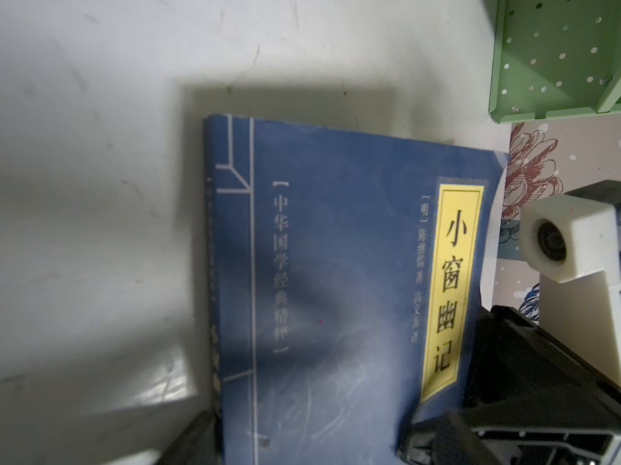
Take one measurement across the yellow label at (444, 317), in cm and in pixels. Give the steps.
Real size ≈ 9.2 cm
Edge pixels: (435, 393), (462, 185)
Size in the image = √((462 − 435)² + (393 − 185)²) = 210 px
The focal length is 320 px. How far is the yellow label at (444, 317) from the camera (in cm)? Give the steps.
Distance from the camera = focal length × real size ÷ size in the image = 320 × 9.2 ÷ 210 = 14.0 cm
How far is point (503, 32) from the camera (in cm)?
41.2
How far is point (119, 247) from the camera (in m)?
0.070
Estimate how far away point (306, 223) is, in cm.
9.6
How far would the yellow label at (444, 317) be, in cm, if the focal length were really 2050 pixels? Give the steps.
Distance from the camera = focal length × real size ÷ size in the image = 2050 × 9.2 ÷ 210 = 89.8 cm
